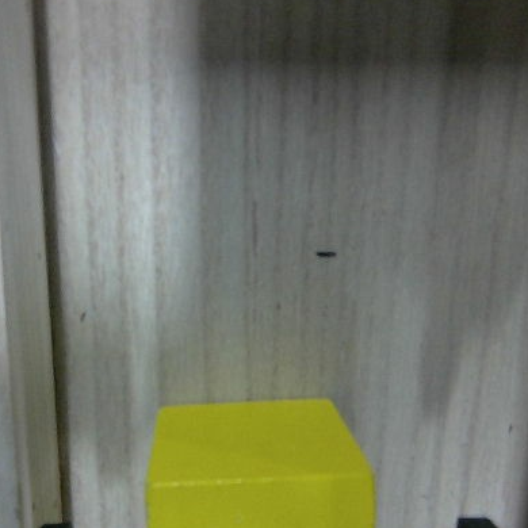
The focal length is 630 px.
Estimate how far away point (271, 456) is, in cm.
14.3
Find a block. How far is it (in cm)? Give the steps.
Location: (261, 517)
Opposite edges: (148, 515), (375, 515)
Apparent size = 375 - 148 = 227 px
Real size ≈ 4.9 cm
Distance from the camera = focal length · real size / apparent size = 630 · 4.9 / 227 = 13.6 cm
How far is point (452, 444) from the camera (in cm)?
18.5
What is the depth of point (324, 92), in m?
0.163
